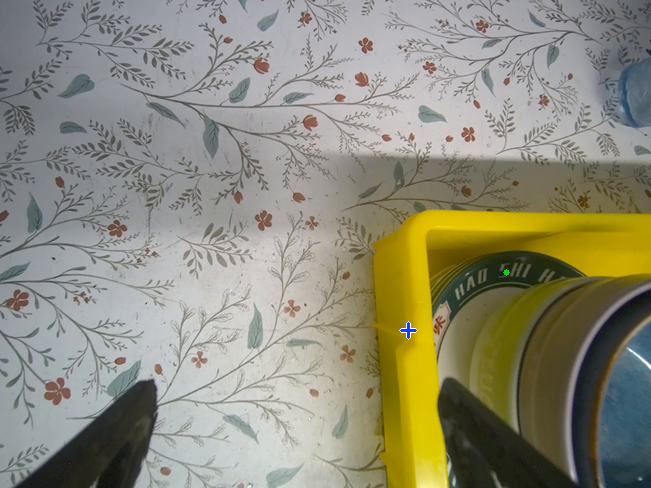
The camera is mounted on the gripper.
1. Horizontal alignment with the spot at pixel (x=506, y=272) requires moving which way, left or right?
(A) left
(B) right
B
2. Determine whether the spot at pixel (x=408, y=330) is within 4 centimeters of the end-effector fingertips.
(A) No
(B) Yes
A
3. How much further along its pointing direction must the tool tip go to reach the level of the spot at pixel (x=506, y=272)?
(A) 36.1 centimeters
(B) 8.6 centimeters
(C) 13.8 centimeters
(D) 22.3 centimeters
C
